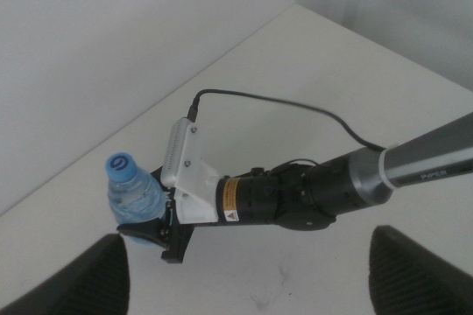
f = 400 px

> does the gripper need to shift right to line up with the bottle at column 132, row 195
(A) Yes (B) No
(B)
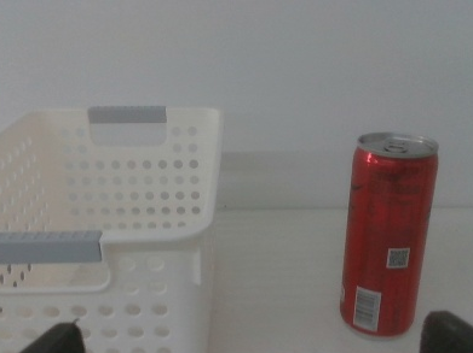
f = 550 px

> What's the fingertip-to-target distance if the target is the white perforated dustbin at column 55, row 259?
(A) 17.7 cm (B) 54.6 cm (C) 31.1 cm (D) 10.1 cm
(A)
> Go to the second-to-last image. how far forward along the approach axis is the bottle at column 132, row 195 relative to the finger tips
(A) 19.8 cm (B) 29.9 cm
(B)
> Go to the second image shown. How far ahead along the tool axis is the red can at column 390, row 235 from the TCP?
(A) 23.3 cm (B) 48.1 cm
(A)
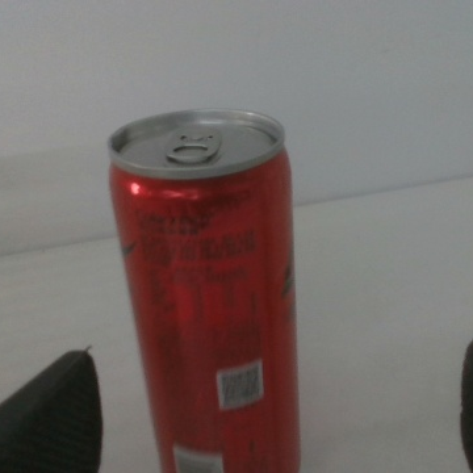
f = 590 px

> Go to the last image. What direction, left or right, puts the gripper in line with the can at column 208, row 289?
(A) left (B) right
(A)
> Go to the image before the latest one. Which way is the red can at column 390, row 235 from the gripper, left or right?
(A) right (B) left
(A)
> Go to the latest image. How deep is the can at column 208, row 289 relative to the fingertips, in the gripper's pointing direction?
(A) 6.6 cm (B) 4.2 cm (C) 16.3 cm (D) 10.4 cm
(B)
